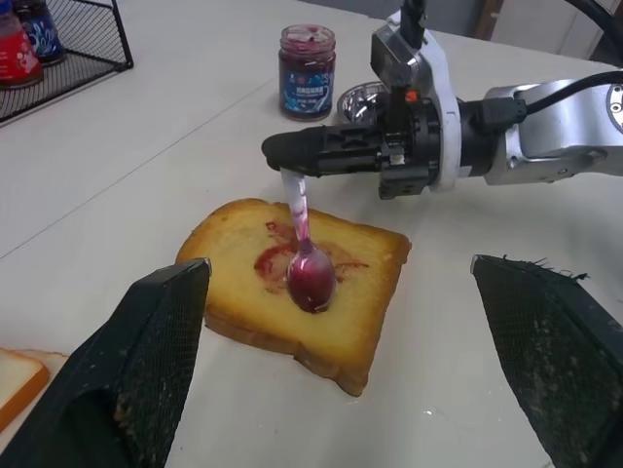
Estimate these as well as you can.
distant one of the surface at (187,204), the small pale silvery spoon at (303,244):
The surface at (187,204).
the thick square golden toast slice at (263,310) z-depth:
8.2 inches.
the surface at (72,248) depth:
10.6 inches.
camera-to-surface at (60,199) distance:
11.9 inches.
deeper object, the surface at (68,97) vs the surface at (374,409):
The surface at (68,97).
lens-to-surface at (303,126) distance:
15.6 inches.
